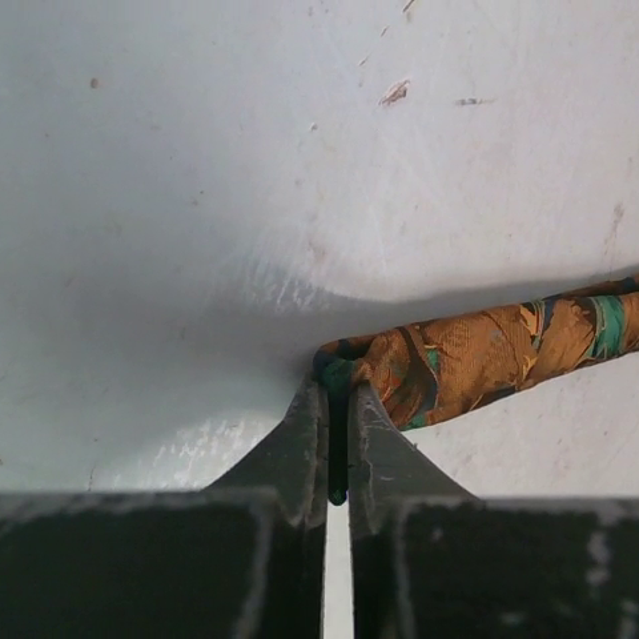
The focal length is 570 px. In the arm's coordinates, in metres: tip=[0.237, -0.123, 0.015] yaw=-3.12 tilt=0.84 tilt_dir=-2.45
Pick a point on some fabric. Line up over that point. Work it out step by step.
Fabric: pixel (447, 365)
Going straight down, the gripper lands at: (315, 373)
Offset right in the picture ≈ 0.040 m
Offset up in the picture ≈ -0.006 m
Picture right, in the arm's axes = (cos(yaw), sin(yaw)) = (cos(-3.12), sin(-3.12)) = (-1.000, -0.022)
Picture up, in the arm's axes = (-sin(yaw), cos(yaw)) = (0.022, -1.000)
Move = offset right × picture right + offset up × picture up = 0.040 × (-1.000, -0.022) + (-0.006) × (0.022, -1.000) = (-0.040, 0.005) m
Goal = tip + move = (0.237, -0.123) + (-0.040, 0.005) = (0.197, -0.118) m
Distance to move = √((-0.040)² + 0.005²) = 0.040 m
Lined up before moving (within 0.02 m)? 0.040 ≥ 0.02, so no
